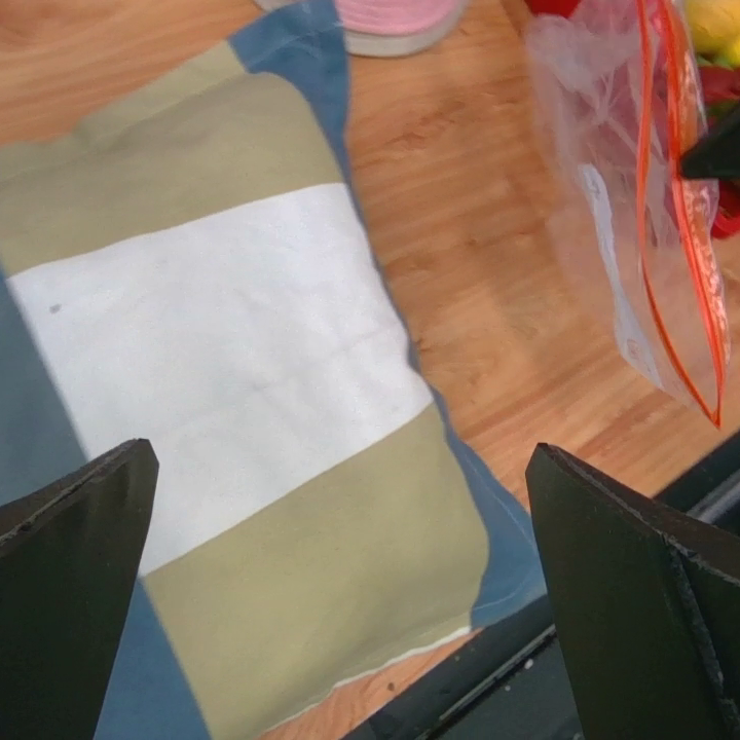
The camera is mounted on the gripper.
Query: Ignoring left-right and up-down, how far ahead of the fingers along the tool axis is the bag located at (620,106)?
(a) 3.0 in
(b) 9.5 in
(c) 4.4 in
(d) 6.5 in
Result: b
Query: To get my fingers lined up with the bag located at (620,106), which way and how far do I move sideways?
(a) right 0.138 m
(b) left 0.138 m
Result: a
